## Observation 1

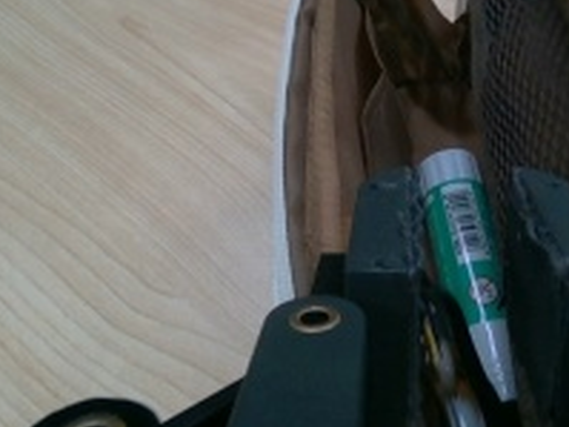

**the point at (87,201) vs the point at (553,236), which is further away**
The point at (87,201)

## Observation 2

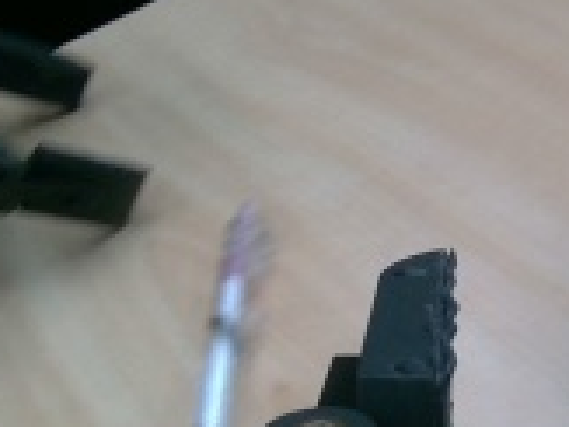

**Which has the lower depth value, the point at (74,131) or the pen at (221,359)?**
The pen at (221,359)

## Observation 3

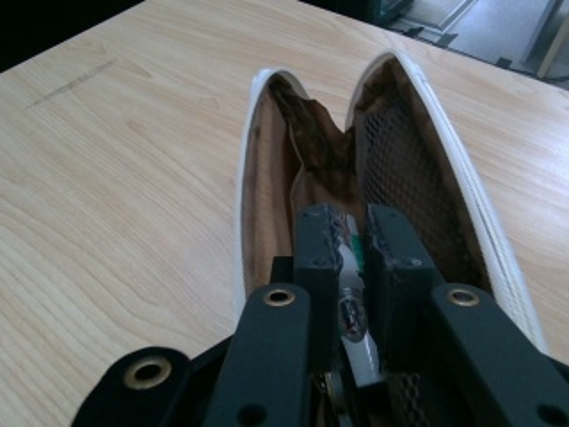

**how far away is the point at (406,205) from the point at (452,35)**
Roughly 1668 millimetres

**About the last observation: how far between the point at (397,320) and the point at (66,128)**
Roughly 343 millimetres

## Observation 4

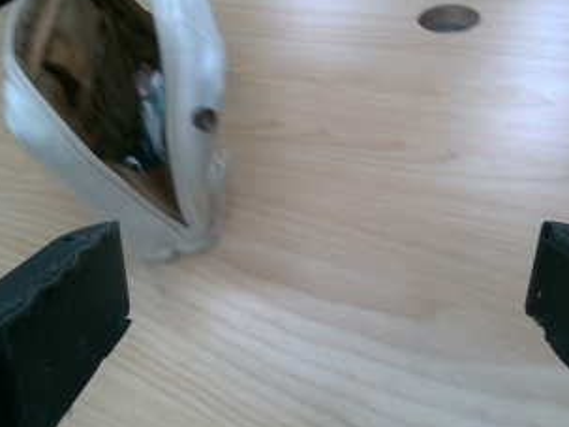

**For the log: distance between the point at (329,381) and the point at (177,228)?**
Roughly 102 millimetres

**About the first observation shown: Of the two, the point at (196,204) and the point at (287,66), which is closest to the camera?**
The point at (287,66)

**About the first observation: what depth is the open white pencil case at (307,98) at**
Roughly 153 millimetres

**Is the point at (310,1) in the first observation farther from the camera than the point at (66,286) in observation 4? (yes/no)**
Yes

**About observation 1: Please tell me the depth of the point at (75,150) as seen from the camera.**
Roughly 306 millimetres

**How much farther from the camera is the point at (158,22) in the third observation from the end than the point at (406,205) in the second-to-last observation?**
255 millimetres

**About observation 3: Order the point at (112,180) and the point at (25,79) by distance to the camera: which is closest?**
The point at (112,180)

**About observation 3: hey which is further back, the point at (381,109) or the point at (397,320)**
The point at (381,109)

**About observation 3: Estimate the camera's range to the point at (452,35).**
Roughly 1526 millimetres

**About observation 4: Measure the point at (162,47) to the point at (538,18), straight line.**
Roughly 303 millimetres

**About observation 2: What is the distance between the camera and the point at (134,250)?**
Roughly 293 millimetres

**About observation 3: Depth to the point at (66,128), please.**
Roughly 336 millimetres

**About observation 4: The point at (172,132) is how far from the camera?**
Roughly 168 millimetres

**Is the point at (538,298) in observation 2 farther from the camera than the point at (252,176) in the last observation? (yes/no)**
No

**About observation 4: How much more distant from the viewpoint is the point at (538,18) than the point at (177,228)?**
Roughly 105 millimetres

